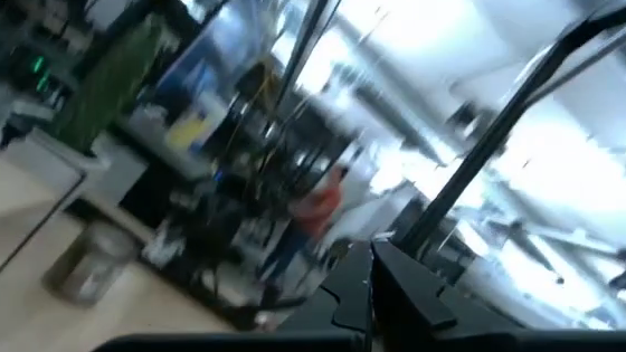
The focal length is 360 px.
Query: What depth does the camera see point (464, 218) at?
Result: 4.48 m
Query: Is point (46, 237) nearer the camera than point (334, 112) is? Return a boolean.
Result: true
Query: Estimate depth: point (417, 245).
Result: 0.82 m
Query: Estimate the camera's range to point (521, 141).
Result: 3.18 m
